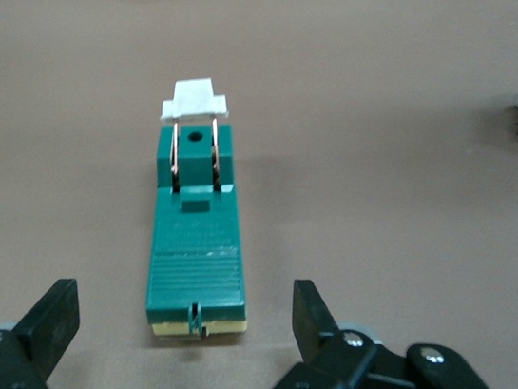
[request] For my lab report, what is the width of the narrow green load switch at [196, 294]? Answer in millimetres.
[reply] Roughly 42 mm
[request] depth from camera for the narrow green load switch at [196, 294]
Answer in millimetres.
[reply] Roughly 158 mm
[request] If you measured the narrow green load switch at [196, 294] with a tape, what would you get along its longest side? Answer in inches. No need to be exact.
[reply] Roughly 6 in
